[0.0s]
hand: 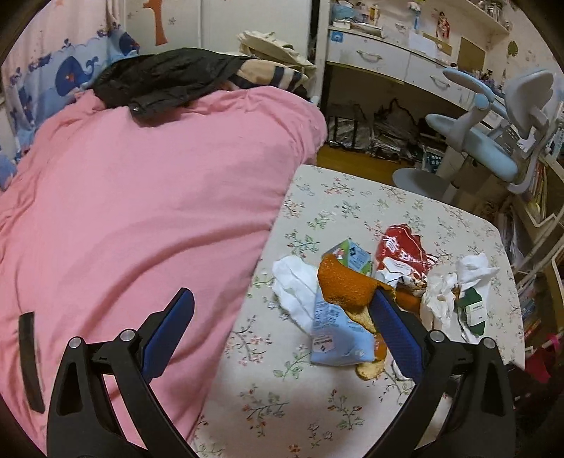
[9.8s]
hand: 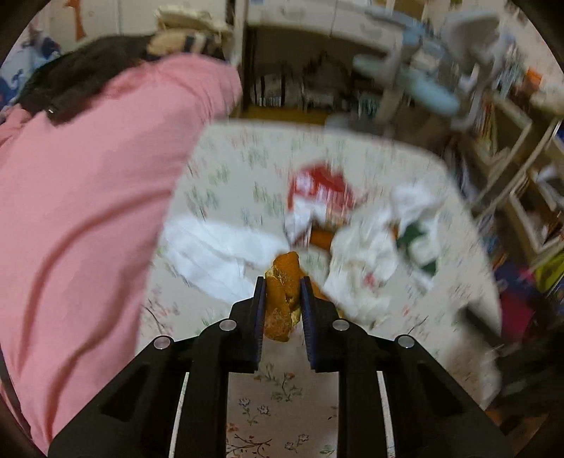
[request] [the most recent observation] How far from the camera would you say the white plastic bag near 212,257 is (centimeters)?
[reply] 22.0 cm
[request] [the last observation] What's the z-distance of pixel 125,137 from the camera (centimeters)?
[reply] 24.5 cm
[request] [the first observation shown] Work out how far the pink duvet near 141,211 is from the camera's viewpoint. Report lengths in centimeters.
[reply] 21.3 cm
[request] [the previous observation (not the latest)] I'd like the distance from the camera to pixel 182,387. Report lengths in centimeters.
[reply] 14.0 cm
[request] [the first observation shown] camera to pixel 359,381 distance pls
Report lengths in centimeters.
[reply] 17.2 cm
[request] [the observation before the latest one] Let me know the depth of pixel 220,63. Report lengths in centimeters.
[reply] 50.6 cm
